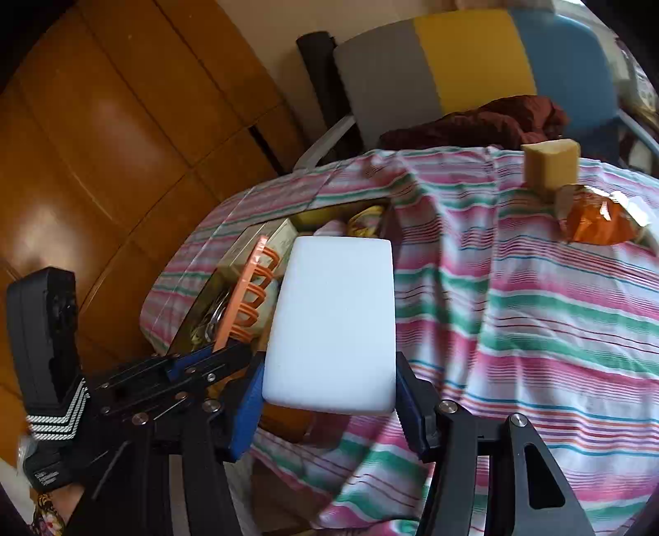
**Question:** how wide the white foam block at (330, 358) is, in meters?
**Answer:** 0.057 meters

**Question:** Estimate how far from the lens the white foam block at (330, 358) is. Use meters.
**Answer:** 0.104 meters

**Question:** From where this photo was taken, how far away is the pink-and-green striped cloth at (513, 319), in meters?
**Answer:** 0.181 meters

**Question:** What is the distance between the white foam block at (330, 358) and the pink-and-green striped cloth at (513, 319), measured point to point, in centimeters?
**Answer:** 18.2 centimeters

